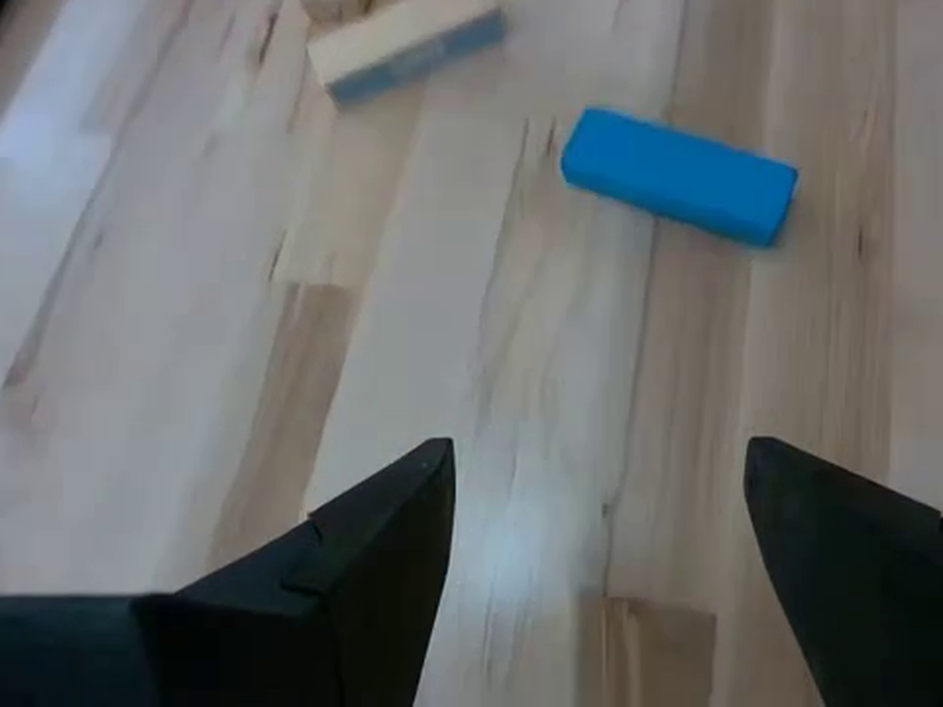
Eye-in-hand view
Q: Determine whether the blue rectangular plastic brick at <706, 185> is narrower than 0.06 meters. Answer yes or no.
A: Yes
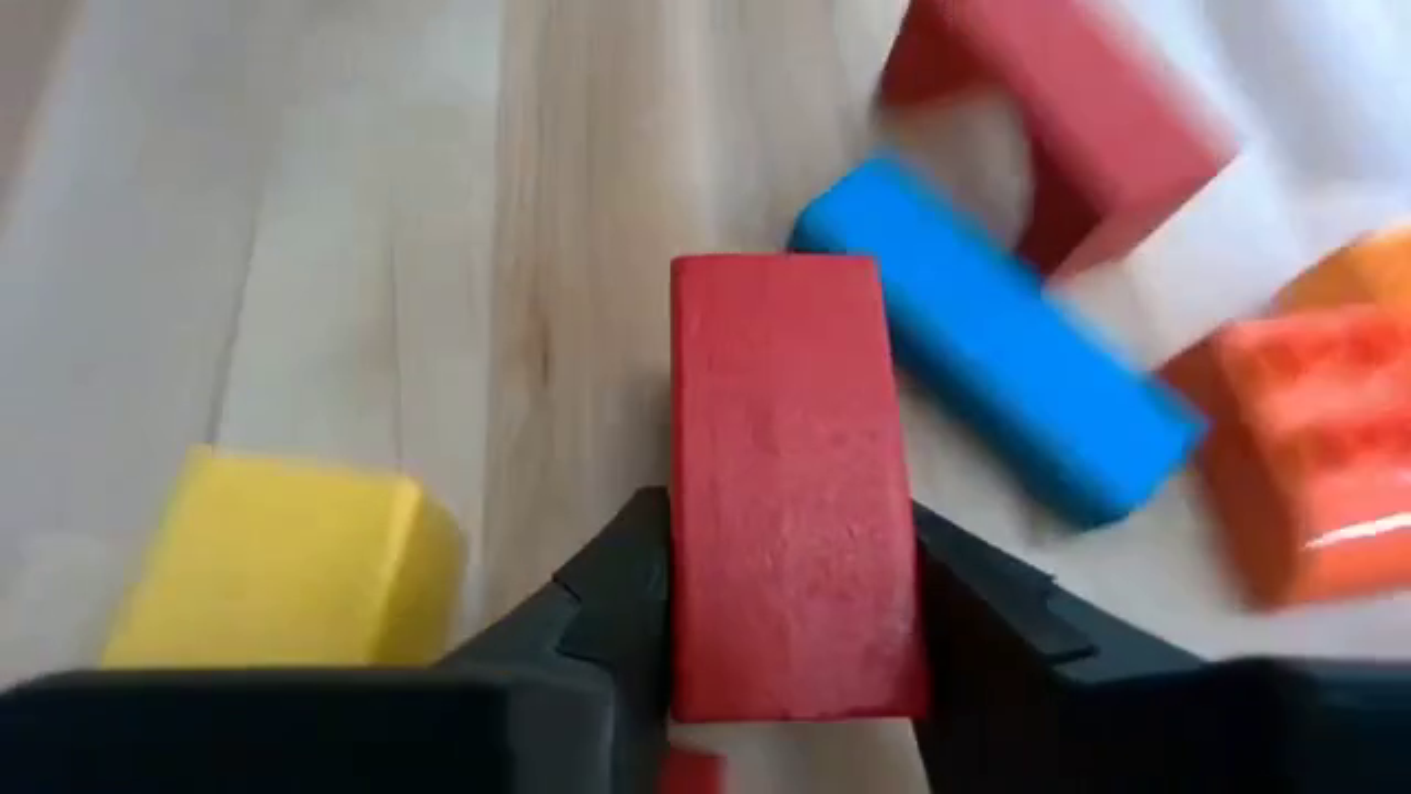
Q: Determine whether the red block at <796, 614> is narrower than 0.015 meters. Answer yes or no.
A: No
